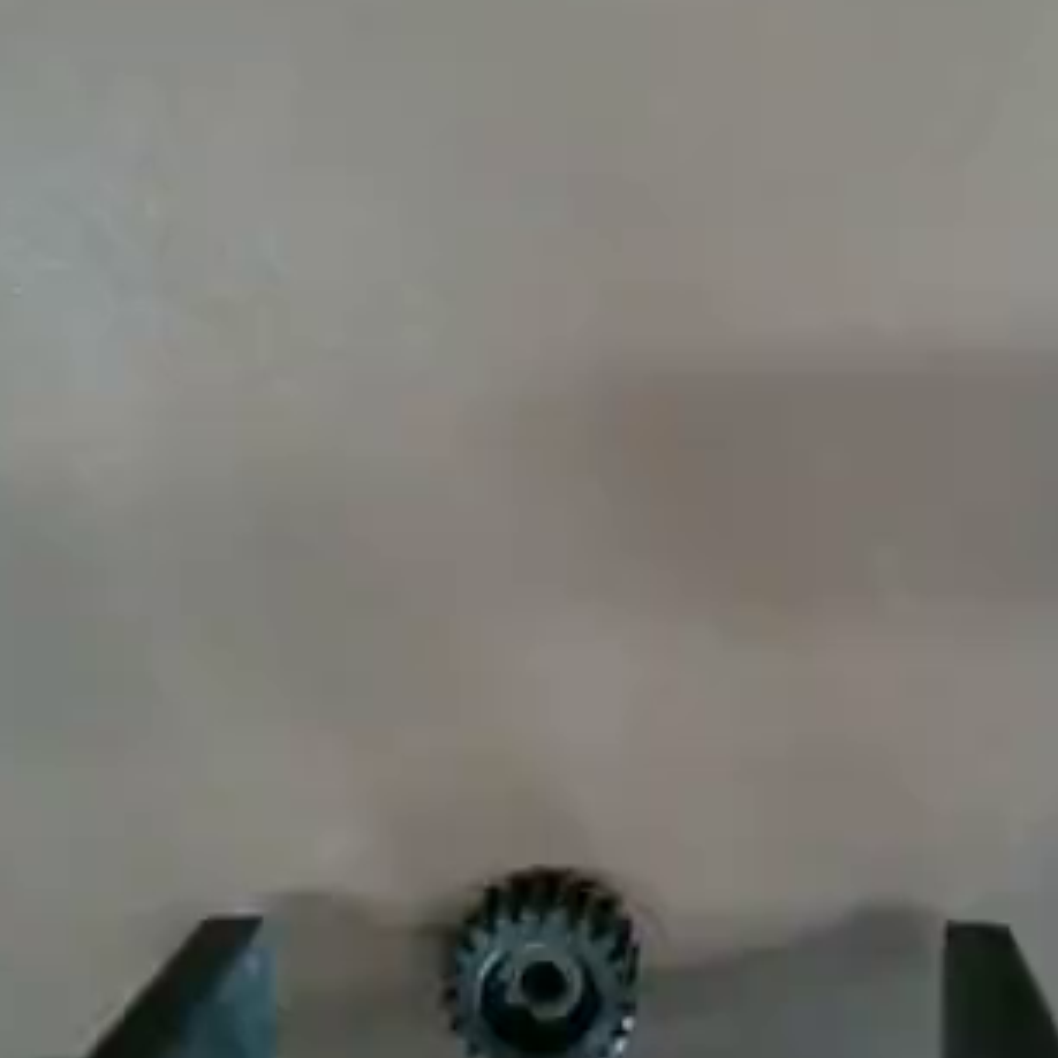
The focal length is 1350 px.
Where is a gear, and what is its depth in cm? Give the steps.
Pixel: (544, 956)
Edge pixels: (444, 975), (637, 975)
Size in pixels = 637 - 444 = 193 px
Real size ≈ 2.1 cm
Distance = focal length · real size / size in pixels = 1350 · 2.1 / 193 = 14.7 cm
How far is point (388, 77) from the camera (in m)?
0.15
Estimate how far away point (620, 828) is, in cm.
15.6
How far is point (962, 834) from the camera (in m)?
0.16
